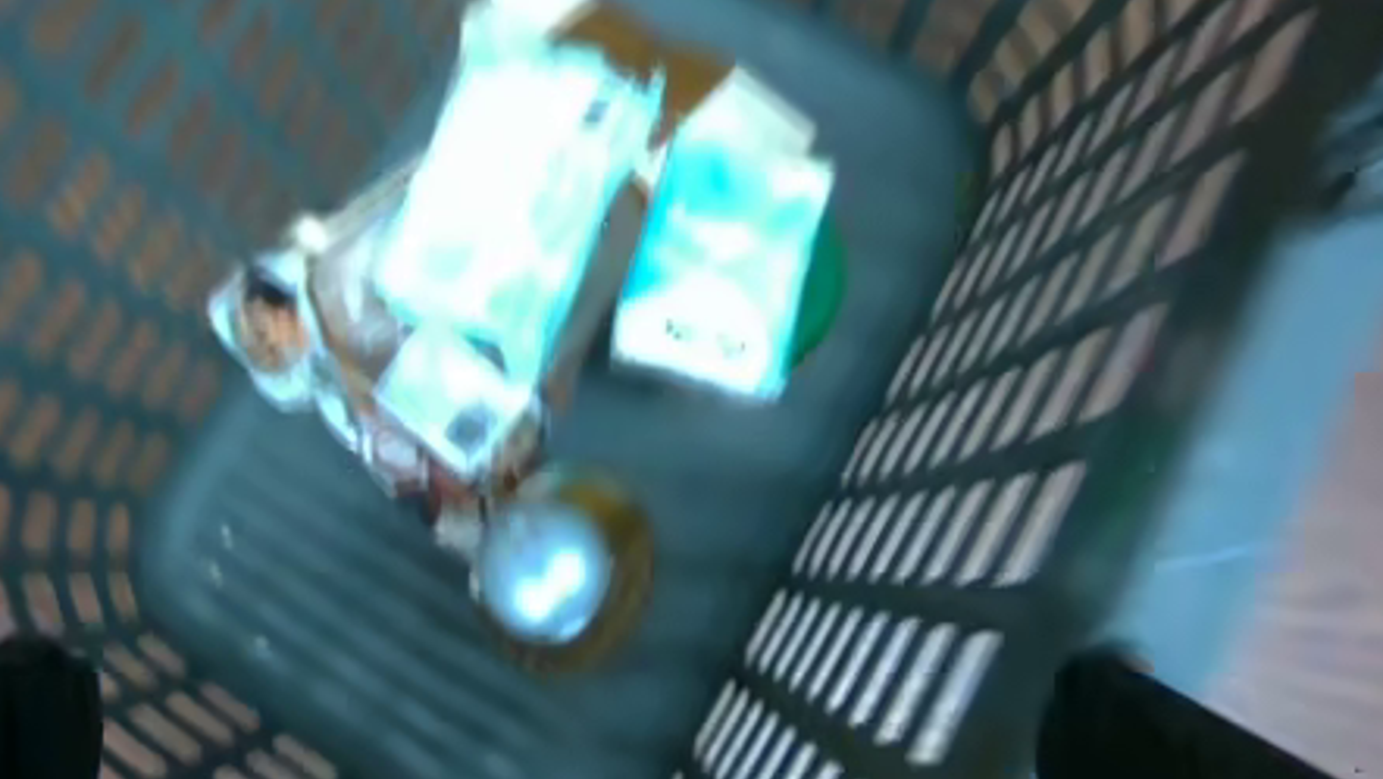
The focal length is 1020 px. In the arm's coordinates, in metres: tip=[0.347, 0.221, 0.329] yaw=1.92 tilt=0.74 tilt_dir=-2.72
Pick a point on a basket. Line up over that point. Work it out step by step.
Basket: at (42, 48)
Where the gripper would land: (604, 645)
Error right in the image ≈ -0.142 m
Error up in the image ≈ 0.151 m
Image right, in the arm's axes = (cos(yaw), sin(yaw)) = (cos(1.92), sin(1.92)) = (-0.342, 0.940)
Image up, in the arm's axes = (-sin(yaw), cos(yaw)) = (-0.940, -0.342)
Move = error right × image right + error up × image up = -0.142 × (-0.342, 0.940) + 0.151 × (-0.940, -0.342) = (-0.093, -0.185) m
Target = tip + move = (0.347, 0.221) + (-0.093, -0.185) = (0.254, 0.036) m
Length of the move = √((-0.093)² + (-0.185)²) = 0.207 m
Already lined up (within 0.02 m)? 0.207 ≥ 0.02, so no
